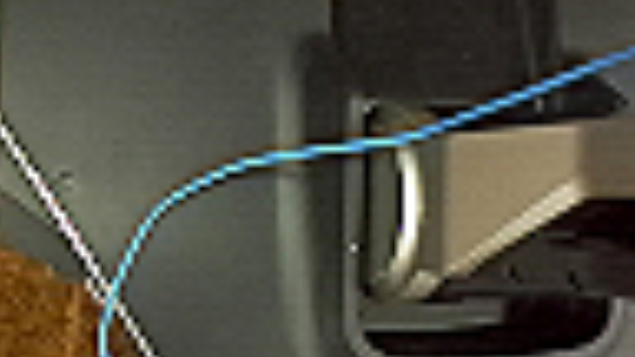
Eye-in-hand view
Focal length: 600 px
What's the depth of pixel <360, 261> in this frame? Measure in inches. Around 14.9 in.
What's the depth of pixel <195, 3> in this frame? Measure in inches. Around 15.8 in.
What's the depth of pixel <162, 280> in this frame? Measure in inches. Around 14.6 in.
What's the depth of pixel <181, 221> in this frame? Measure in inches. Around 14.8 in.
What's the depth of pixel <122, 29> in this frame? Measure in inches. Around 15.1 in.
